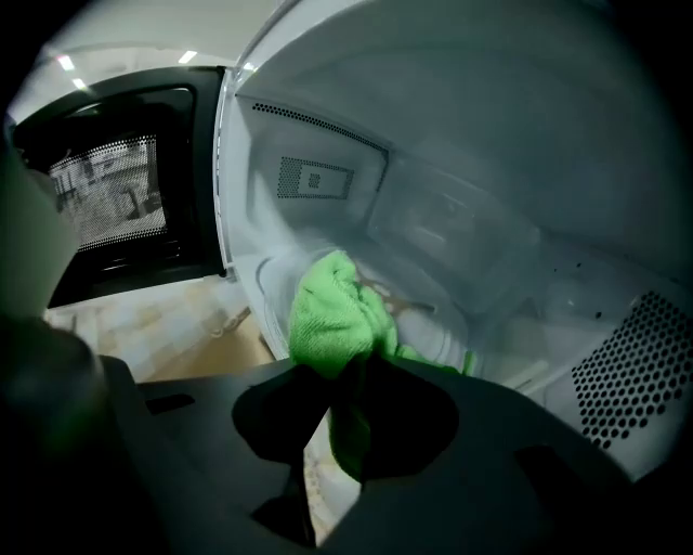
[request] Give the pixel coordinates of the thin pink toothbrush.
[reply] not in frame
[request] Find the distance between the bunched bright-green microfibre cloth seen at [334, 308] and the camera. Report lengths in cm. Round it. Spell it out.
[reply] nine centimetres
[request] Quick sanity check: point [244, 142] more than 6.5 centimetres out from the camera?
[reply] yes
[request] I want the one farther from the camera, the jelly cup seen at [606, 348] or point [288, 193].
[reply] not in this picture
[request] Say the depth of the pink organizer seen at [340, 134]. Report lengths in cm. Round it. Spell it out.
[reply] not found
